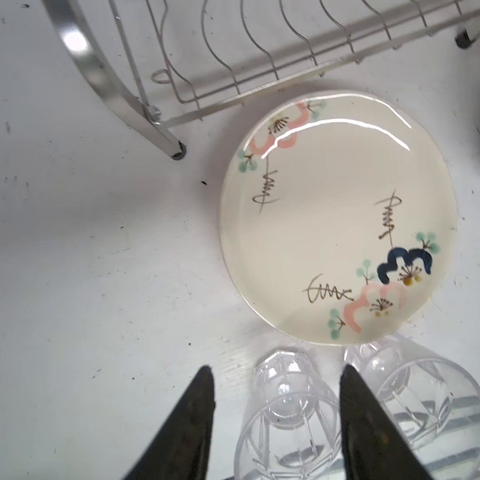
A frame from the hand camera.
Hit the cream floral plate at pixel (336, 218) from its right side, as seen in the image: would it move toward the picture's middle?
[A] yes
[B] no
[A]
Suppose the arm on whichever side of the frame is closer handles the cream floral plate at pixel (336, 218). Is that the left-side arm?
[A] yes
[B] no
[B]
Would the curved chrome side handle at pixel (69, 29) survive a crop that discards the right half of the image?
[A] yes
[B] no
[A]
